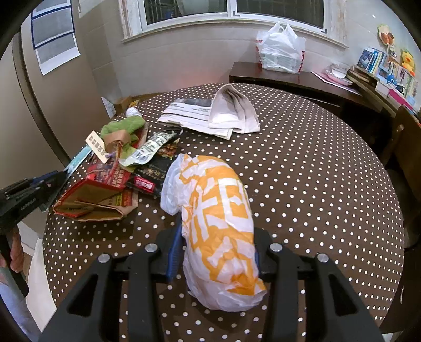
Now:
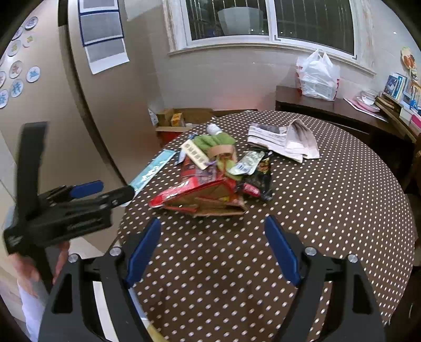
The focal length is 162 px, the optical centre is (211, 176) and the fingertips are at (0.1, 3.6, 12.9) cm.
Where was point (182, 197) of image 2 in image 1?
[65, 201]
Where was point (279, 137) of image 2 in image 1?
[207, 110]
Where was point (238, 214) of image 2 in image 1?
[115, 218]
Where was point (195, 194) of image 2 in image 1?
[72, 197]
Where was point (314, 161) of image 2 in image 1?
[252, 136]
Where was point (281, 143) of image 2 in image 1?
[206, 118]
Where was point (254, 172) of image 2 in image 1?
[151, 160]
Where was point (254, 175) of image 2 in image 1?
[154, 163]
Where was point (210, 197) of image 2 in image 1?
[85, 200]
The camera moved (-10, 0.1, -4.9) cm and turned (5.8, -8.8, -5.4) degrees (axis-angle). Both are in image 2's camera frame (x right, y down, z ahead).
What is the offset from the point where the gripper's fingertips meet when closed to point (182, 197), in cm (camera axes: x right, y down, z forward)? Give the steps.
Match in image 1: (65, 201)
Lens distortion: too large to triangulate
Estimated depth ≈ 18.3 cm
Right of the camera = (x - centre x) * depth / focal length = (182 - 211) * 18.3 / 162 = -3.3 cm
Down from the camera = (y - centre y) * depth / focal length = (197 - 176) * 18.3 / 162 = 2.4 cm
Offset = (right, down, depth) - fingertips = (-3.3, 2.4, 18.3) - (0.1, 3.6, 12.9) = (-3.4, -1.2, 5.4) cm
Would closing now pinch that exact spot? no
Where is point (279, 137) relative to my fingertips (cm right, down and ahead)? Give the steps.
Match in image 1: (207, 110)
Lens distortion: too large to triangulate
Estimated depth ≈ 31.4 cm
Right of the camera ≈ 14.4 cm
Down from the camera ≈ -8.3 cm
Offset = (right, down, depth) - fingertips = (14.4, -8.3, 31.4) - (0.1, 3.6, 12.9) = (14.3, -11.9, 18.5) cm
Would closing now pinch that exact spot? no
